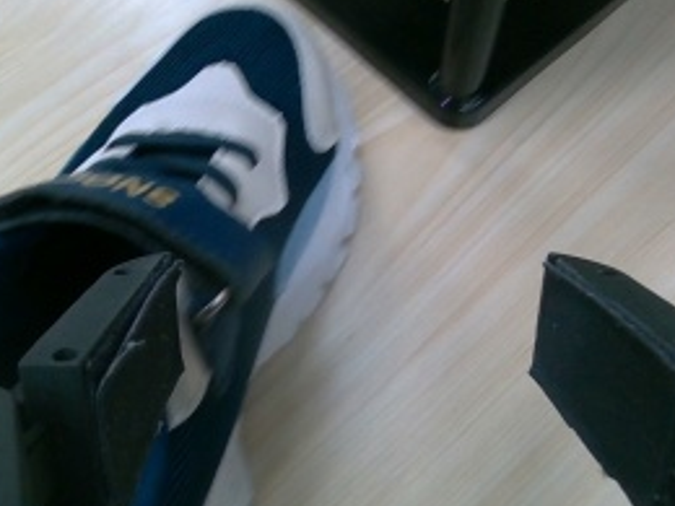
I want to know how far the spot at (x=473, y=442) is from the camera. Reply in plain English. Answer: The image puts the spot at (x=473, y=442) at a depth of 18.2 centimeters.
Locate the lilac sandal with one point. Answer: The camera can't see the lilac sandal from here.
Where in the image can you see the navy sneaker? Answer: (x=154, y=216)
